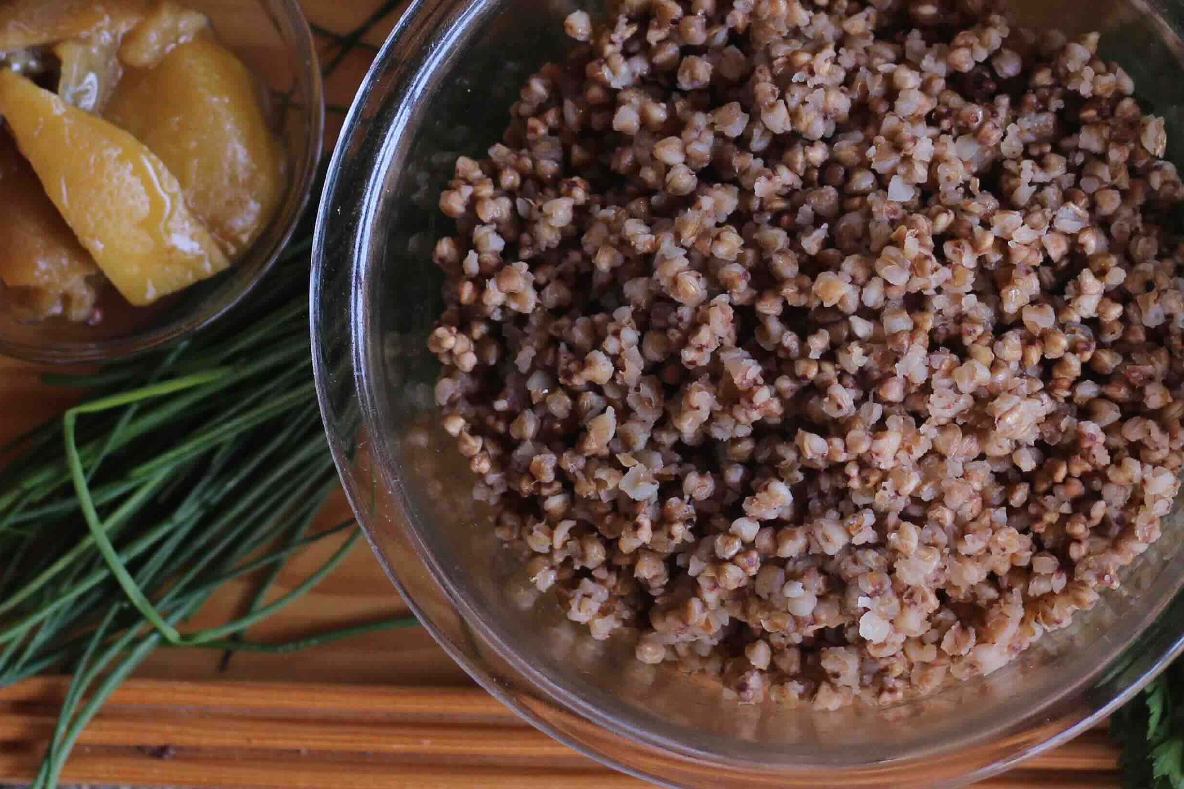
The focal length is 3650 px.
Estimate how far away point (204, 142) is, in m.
0.672
